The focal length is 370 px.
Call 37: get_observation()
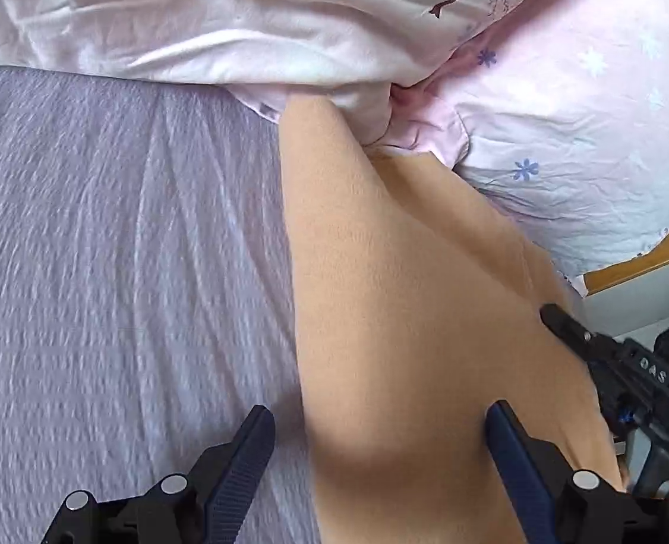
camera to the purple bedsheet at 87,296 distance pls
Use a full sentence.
The camera is separated from the purple bedsheet at 87,296 by 9.5 centimetres.
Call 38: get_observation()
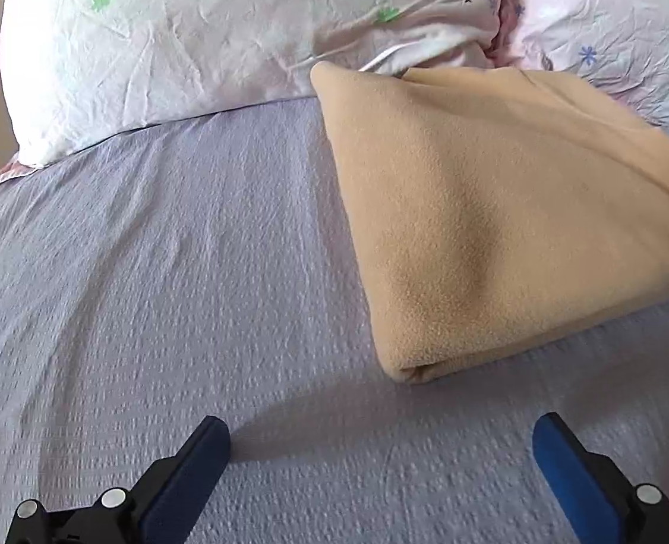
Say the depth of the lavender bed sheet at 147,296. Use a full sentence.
From the lens, the lavender bed sheet at 147,296 is about 16.0 centimetres away.
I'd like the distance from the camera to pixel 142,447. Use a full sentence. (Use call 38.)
The range from the camera to pixel 142,447 is 11.2 centimetres.
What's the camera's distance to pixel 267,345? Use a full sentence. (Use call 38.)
From the lens, pixel 267,345 is about 13.9 centimetres away.
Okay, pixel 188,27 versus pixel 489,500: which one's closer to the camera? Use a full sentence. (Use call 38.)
Between pixel 188,27 and pixel 489,500, the one closer to the camera is pixel 489,500.
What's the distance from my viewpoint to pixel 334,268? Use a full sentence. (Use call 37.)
From the lens, pixel 334,268 is about 13.1 centimetres away.
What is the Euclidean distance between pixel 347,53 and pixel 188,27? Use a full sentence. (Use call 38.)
Going straight from pixel 347,53 to pixel 188,27 covers 14.2 centimetres.
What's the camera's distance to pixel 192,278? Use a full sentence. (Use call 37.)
The z-distance from the camera to pixel 192,278 is 12.3 centimetres.
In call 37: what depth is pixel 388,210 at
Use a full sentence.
The camera sees pixel 388,210 at a depth of 14.3 centimetres.
